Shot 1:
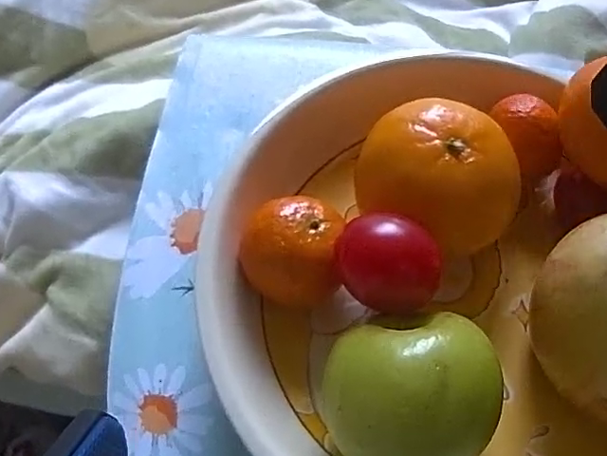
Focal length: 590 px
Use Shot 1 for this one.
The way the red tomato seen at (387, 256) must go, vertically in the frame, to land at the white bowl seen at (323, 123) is up.
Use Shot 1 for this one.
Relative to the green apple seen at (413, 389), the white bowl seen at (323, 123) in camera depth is farther.
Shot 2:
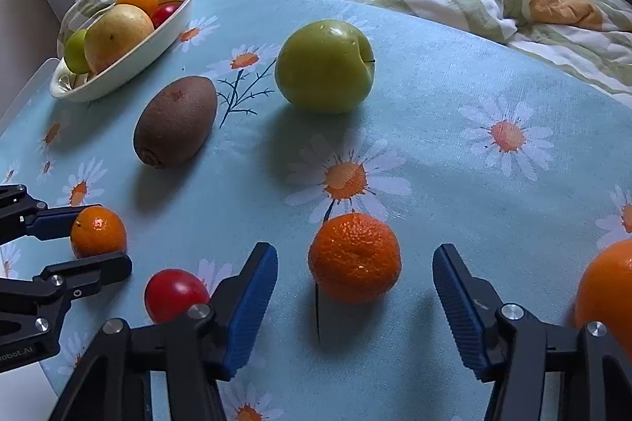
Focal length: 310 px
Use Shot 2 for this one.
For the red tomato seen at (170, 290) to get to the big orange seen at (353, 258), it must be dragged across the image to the right.
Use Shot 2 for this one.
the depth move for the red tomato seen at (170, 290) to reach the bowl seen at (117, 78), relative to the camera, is farther
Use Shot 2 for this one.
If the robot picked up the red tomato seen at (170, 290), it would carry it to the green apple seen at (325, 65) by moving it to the right in the frame.
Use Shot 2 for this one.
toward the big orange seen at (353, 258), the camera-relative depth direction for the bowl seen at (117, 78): closer
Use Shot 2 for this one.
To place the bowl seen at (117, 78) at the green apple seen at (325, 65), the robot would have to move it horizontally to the right in the image.
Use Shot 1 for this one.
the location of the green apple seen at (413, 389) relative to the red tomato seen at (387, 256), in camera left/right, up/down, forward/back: 0.6 centimetres right, 3.4 centimetres down and 2.2 centimetres back
